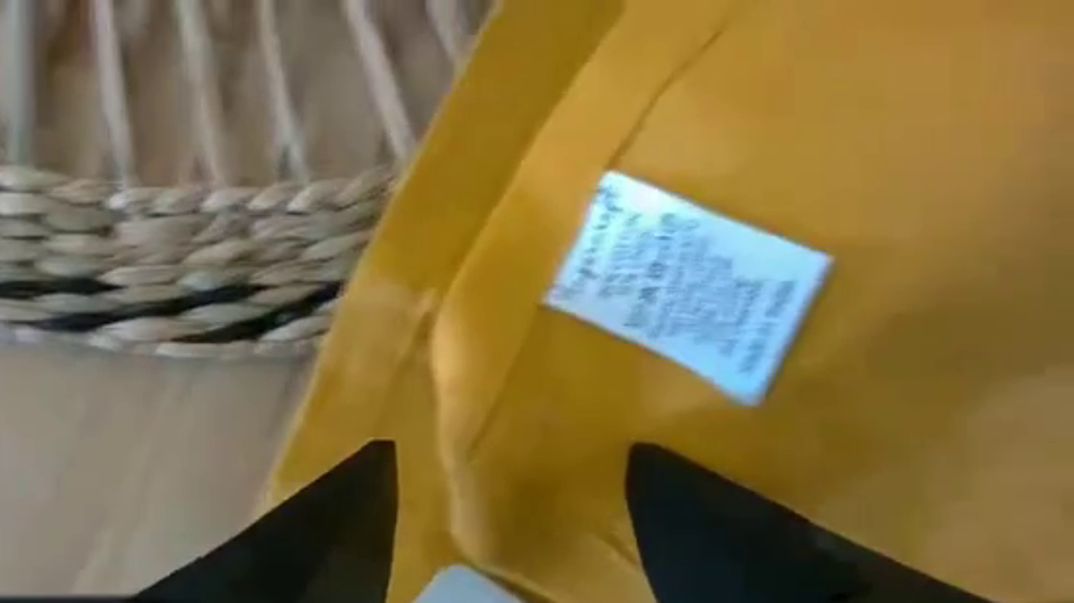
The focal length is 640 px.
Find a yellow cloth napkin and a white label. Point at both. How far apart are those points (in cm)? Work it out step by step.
Yellow cloth napkin: at (852, 120), depth ≈ 8.9 cm
White label: at (688, 281), depth ≈ 9.5 cm
Offset in the image plane ≈ 3.1 cm
Depth offset = 9.5 − 8.9 = 0.6 cm
Distance = √(offset in the image plane² + depth offset²) = √(3.1² + 0.6²) = 3.2 cm
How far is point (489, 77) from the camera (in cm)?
9.7
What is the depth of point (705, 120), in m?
0.093
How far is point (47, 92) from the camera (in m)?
0.103
